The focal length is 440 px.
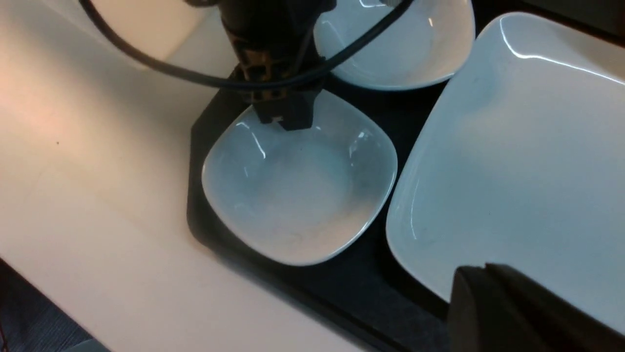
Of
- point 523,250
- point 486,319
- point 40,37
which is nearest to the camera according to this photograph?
point 486,319

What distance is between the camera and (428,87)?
359 millimetres

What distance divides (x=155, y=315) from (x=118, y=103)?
181 mm

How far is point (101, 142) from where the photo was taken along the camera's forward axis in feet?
1.20

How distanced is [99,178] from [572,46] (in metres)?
0.39

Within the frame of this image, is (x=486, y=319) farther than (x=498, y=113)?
No

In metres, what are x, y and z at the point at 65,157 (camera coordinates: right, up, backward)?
(-0.209, 0.022, -0.363)

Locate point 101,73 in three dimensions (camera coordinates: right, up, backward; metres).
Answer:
(-0.192, 0.097, -0.389)

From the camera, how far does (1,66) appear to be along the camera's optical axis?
400 millimetres

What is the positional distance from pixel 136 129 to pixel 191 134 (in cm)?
4.7

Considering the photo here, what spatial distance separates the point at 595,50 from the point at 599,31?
0.80 inches

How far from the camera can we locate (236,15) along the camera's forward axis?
0.771ft

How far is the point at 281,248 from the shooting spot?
0.31m

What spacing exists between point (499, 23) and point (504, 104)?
0.212ft

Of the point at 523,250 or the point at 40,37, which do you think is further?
the point at 40,37

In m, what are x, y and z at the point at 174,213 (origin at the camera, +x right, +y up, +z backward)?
(-0.113, -0.023, -0.339)

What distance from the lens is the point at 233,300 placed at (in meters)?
0.31

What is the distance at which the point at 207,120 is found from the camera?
358 millimetres

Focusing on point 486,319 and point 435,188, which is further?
point 435,188

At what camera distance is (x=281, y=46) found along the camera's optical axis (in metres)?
0.25

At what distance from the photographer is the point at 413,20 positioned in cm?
37.8

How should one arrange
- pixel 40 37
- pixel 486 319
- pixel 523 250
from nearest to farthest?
pixel 486 319
pixel 523 250
pixel 40 37

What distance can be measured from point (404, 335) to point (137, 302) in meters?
0.19
